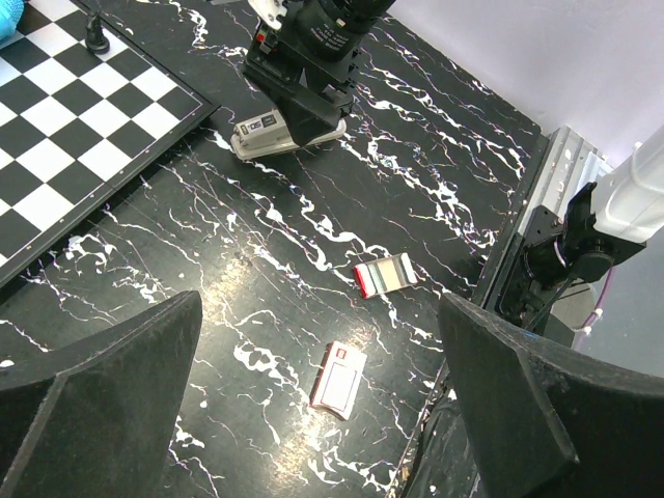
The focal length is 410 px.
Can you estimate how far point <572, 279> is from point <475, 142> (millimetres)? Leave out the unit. 244
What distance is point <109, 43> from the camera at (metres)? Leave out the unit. 0.450
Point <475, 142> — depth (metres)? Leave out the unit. 0.608
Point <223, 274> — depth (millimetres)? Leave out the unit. 422
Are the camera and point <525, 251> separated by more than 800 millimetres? nope
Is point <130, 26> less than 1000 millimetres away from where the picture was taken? yep
